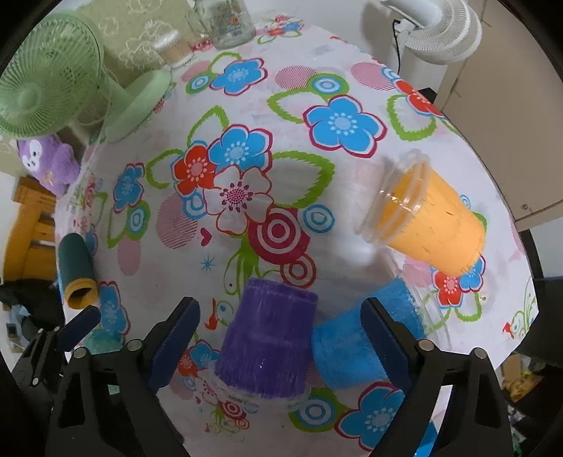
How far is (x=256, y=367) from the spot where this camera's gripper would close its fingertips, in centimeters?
4.5

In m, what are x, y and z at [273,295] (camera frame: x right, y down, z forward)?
(-0.004, 0.034, 0.133)

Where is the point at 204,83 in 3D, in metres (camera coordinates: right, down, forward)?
(-0.115, -0.239, 0.251)

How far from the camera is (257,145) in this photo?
0.207 metres

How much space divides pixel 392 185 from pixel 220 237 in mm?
166

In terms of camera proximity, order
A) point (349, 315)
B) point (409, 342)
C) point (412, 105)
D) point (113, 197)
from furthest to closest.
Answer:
point (113, 197), point (412, 105), point (349, 315), point (409, 342)

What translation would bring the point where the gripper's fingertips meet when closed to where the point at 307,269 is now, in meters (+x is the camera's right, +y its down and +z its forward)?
(0.022, -0.013, 0.049)

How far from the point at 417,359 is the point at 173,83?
1.481ft

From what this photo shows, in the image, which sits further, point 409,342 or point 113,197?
point 113,197

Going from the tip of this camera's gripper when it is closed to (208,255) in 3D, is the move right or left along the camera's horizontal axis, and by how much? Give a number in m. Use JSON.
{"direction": "left", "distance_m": 0.070}

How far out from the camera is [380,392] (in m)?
0.145

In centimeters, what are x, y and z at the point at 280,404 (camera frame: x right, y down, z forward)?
(0.1, 15.5, 16.2)

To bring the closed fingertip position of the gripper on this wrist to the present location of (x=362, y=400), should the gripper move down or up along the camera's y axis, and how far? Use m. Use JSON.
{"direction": "down", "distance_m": 0.109}

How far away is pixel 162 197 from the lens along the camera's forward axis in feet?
0.739

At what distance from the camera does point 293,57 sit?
22.4 cm

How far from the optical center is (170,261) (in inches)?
8.24

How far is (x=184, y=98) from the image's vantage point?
254mm

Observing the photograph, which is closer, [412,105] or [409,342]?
[409,342]

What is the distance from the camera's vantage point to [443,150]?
0.164m

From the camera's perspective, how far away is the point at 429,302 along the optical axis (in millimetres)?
150

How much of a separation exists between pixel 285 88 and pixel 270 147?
3.59 inches

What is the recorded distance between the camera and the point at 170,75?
11.01 inches

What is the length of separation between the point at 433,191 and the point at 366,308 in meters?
0.079

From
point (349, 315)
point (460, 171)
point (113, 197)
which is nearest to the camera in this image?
point (349, 315)

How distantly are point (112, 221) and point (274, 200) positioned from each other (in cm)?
24.4

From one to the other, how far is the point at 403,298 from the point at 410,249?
0.036 metres

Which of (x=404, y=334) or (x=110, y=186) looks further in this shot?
(x=110, y=186)
